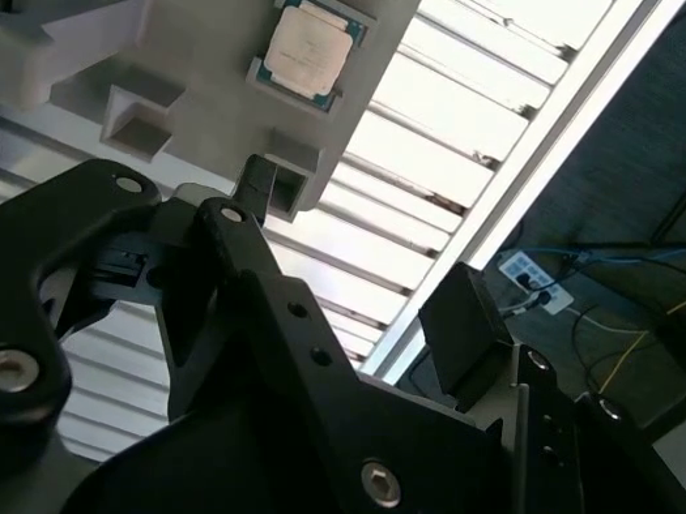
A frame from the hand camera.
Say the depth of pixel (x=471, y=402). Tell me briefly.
It's roughly 120 millimetres from the lens.
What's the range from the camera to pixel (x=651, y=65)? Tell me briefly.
Maybe 1112 millimetres.
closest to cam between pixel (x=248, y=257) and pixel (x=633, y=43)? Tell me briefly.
Pixel (x=248, y=257) is in front.
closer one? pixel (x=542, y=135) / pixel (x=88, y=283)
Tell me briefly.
It looks like pixel (x=88, y=283) is nearer.
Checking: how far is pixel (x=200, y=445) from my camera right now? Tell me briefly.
About 65 millimetres from the camera.
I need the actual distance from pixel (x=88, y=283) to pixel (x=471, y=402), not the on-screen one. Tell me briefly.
They're about 86 millimetres apart.
